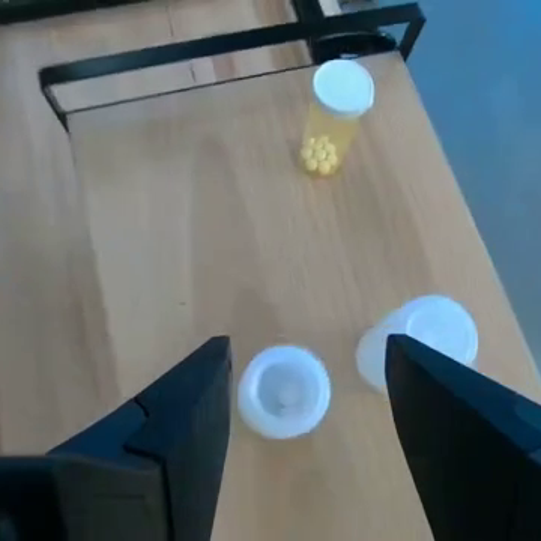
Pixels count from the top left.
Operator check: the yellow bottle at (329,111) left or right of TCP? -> Right.
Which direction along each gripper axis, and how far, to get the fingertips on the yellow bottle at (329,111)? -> Right: 1.4 centimetres, up: 4.6 centimetres, forward: 12.2 centimetres.
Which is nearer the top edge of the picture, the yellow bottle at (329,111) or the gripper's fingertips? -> The yellow bottle at (329,111).
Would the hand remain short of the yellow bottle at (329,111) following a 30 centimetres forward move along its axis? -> Nope.
